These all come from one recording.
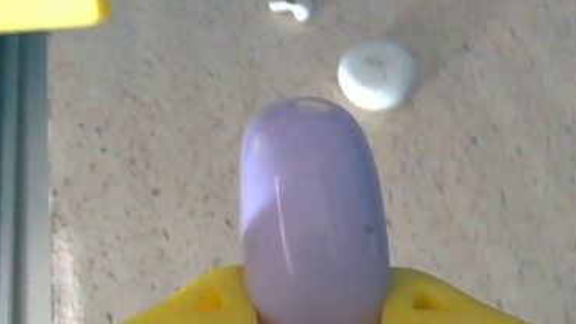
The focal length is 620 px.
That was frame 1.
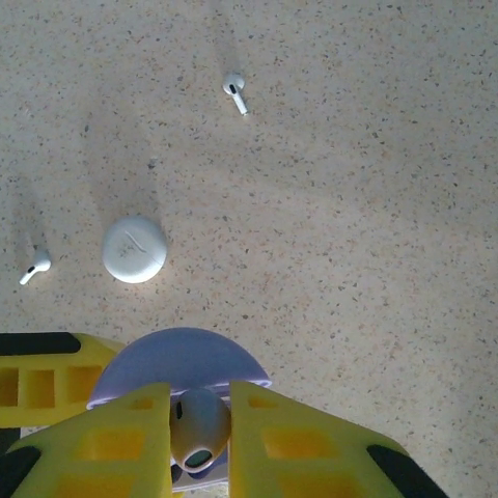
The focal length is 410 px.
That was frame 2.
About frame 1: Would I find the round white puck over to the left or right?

Right.

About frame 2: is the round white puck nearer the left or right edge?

Left.

